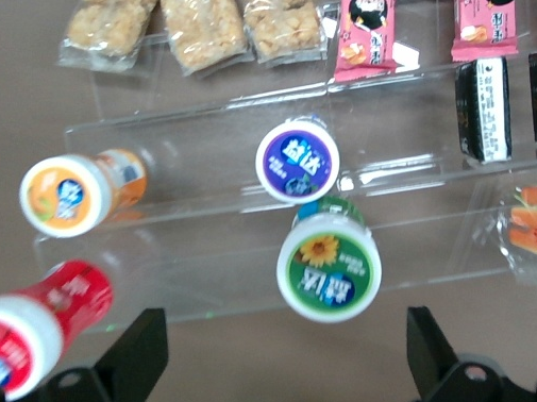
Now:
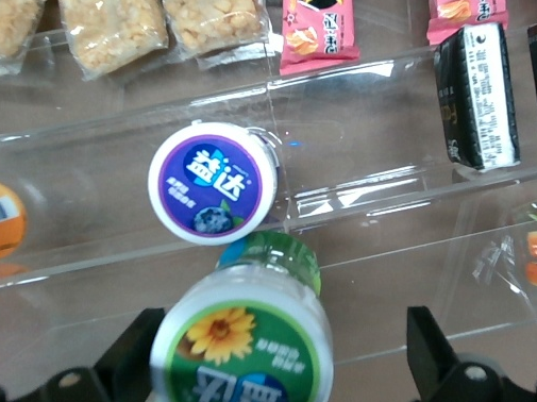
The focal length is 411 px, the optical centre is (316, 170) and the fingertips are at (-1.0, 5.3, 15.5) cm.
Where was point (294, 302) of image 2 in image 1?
[361, 235]
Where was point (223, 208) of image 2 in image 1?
[305, 180]
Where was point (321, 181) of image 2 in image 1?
[363, 162]
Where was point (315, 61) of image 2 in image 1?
[362, 69]
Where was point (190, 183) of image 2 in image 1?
[284, 162]
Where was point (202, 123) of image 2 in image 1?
[293, 122]
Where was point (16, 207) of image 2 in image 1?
[141, 170]
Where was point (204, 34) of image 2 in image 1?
[277, 45]
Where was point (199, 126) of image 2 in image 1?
[291, 123]
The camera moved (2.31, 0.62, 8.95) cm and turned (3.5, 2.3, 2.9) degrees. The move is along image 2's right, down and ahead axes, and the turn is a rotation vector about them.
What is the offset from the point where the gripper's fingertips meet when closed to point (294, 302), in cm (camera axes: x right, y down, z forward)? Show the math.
Match in image 1: (361, 235)
Lens distortion: small
Corrected for the turn = (361, 235) rotated by (-3.5, -2.3, -2.9) degrees = (349, 259)
Shift in x = 349 − 294 = 55 px
Pixels from centre = 349 − 316 = 33 px
Depth = (focal length × move right − pixels from centre × move ahead) / shift = (411 × 2.31 − 33 × 8.95) / 55 = (949.41 − 295.35) / 55 = 654.06 / 55 = 11.9 cm
Right of the camera = (x − centre x) × depth / focal length = (294 − 316) × 11.9 / 411 = -0.6 cm
Down from the camera = (y − centre y) × depth / focal length = (302 − 170) × 11.9 / 411 = 3.8 cm
Offset = (right, down, depth) − fingertips = (-0.6, 3.8, 11.9) − (-1.0, 5.3, 15.5) = (0.4, -1.5, -3.6) cm
Between the fingers? no
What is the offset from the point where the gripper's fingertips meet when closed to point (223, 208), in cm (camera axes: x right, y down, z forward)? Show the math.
Match in image 1: (305, 180)
Lens distortion: small
Corrected for the turn = (305, 180) rotated by (-3.5, -2.3, -2.9) degrees = (290, 206)
Shift in x = 290 − 223 = 67 px
Pixels from centre = 290 − 316 = -26 px
Depth = (focal length × move right − pixels from centre × move ahead) / shift = (411 × 2.31 − (-26) × 8.95) / 67 = (949.41 − (-232.7)) / 67 = 1182.11 / 67 = 17.6 cm
Right of the camera = (x − centre x) × depth / focal length = (223 − 316) × 17.6 / 411 = -4.0 cm
Down from the camera = (y − centre y) × depth / focal length = (208 − 170) × 17.6 / 411 = 1.6 cm
Offset = (right, down, depth) − fingertips = (-4.0, 1.6, 17.6) − (-1.0, 5.3, 15.5) = (-3.0, -3.7, 2.1) cm
Between the fingers? no
